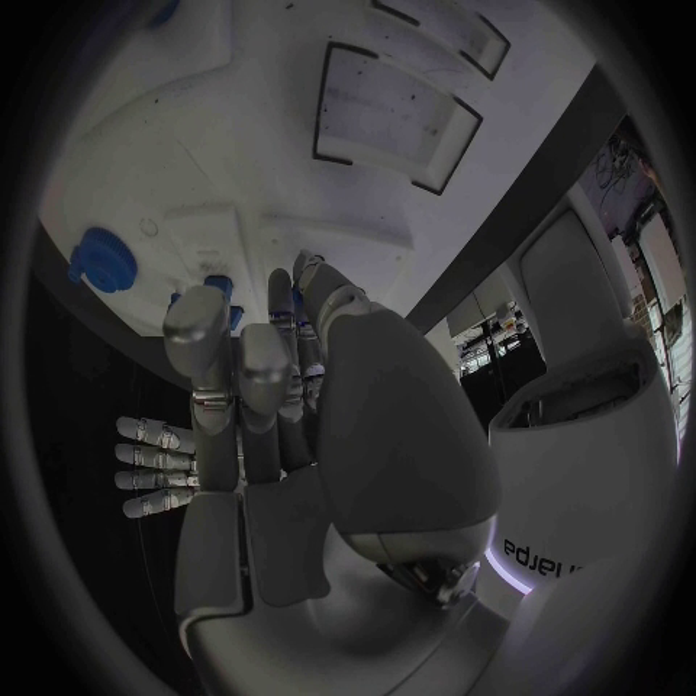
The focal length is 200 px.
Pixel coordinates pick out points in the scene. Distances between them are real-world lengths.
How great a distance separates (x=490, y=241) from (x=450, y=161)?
0.107 metres

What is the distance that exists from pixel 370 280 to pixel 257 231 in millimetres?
97

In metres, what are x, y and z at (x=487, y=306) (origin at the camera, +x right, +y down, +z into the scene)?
(0.764, -0.164, 0.871)

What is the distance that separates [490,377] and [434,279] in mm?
1155

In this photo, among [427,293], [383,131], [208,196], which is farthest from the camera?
[427,293]

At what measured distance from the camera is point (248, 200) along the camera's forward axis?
0.097 m

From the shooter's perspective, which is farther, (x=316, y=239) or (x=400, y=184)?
(x=316, y=239)

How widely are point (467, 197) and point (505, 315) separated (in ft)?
3.244

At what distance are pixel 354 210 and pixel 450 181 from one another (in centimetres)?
6.3

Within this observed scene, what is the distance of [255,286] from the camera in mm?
159

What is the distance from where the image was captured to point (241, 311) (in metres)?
0.178

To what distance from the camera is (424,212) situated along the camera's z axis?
114 millimetres

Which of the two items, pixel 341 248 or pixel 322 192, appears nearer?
pixel 322 192

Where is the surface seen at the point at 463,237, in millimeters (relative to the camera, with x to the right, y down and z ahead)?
(95, -70, 131)

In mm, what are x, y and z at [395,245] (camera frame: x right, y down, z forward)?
(37, -58, 133)

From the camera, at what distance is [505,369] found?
931mm

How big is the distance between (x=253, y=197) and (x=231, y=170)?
0.064 ft

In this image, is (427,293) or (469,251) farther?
(427,293)

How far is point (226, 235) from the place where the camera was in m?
0.109

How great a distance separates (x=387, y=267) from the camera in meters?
0.153

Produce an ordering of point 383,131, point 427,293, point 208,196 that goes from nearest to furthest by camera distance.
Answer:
point 383,131 → point 208,196 → point 427,293

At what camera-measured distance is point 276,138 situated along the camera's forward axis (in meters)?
0.071

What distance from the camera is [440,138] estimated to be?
61 millimetres
